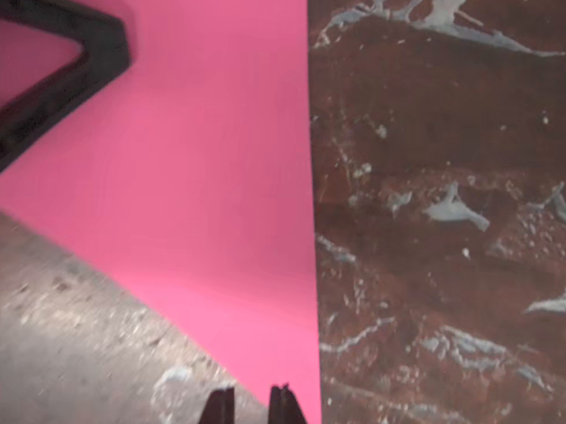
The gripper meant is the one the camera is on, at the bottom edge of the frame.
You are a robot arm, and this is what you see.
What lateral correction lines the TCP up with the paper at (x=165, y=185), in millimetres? Close to 32 mm to the left.
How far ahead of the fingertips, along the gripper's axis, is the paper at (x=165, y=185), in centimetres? Around 6.6 cm forward.
